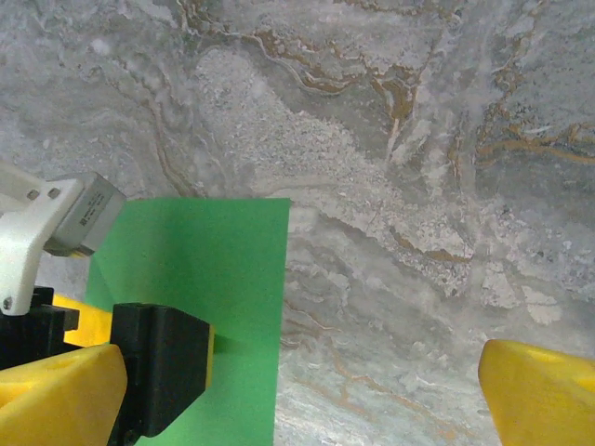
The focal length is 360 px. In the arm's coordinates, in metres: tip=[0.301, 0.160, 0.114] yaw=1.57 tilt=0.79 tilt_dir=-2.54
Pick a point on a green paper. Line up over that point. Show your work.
Green paper: pixel (203, 257)
Going straight down, the gripper lands at: (402, 324)
Offset right in the picture ≈ -0.130 m
Offset up in the picture ≈ 0.041 m
Picture right, in the arm's axes = (cos(yaw), sin(yaw)) = (cos(1.57), sin(1.57)) = (0.001, 1.000)
Picture up, in the arm's axes = (-sin(yaw), cos(yaw)) = (-1.000, 0.001)
Move = offset right × picture right + offset up × picture up = -0.130 × (0.001, 1.000) + 0.041 × (-1.000, 0.001) = (-0.041, -0.130) m
New position = tip + move = (0.301, 0.160) + (-0.041, -0.130) = (0.260, 0.030) m
Distance to move = √((-0.041)² + (-0.130)²) = 0.136 m
Already lined up (within 0.02 m)? 0.136 ≥ 0.02, so no
